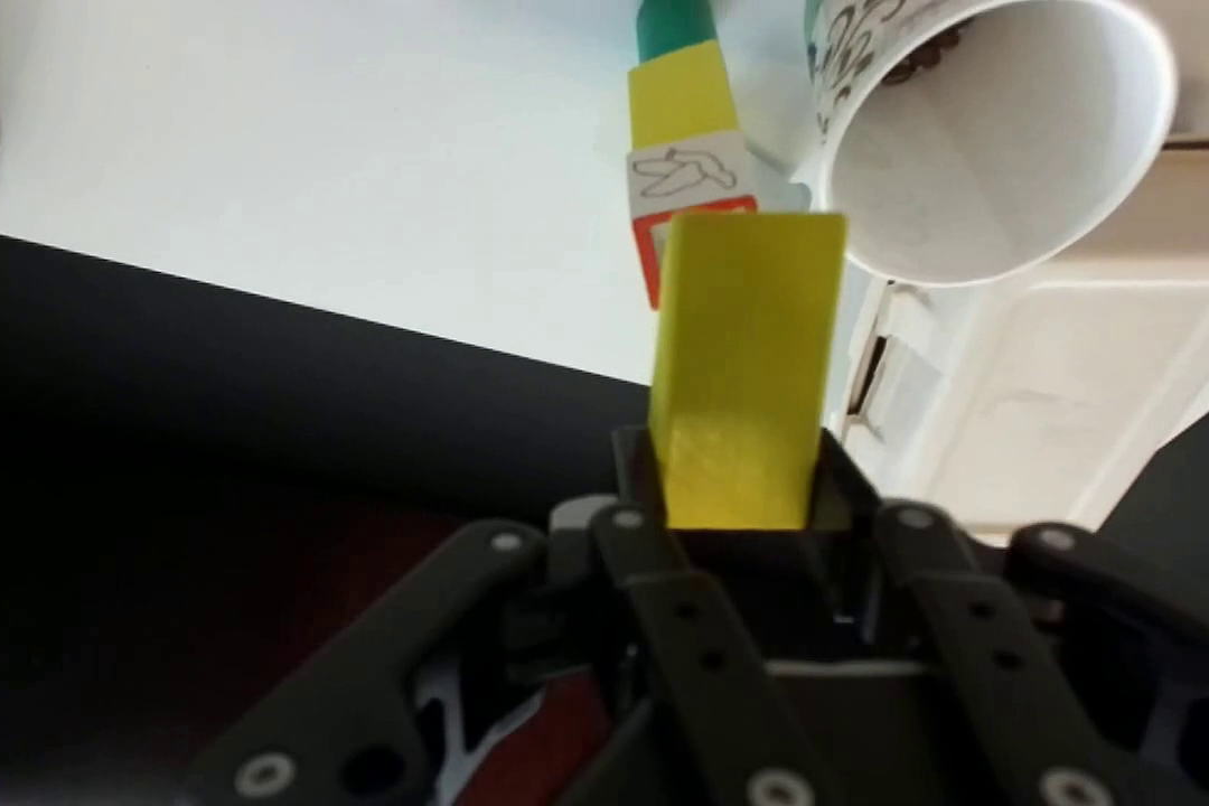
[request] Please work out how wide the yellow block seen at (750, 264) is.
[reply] My estimate is 3.0 cm.
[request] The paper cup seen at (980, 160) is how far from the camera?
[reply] 27.3 cm from the camera.
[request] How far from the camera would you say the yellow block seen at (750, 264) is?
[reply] Its depth is about 13.9 cm.
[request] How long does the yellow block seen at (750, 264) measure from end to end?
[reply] It's about 5.8 cm long.
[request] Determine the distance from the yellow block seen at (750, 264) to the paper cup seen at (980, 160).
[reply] About 18.0 cm, straight-line.
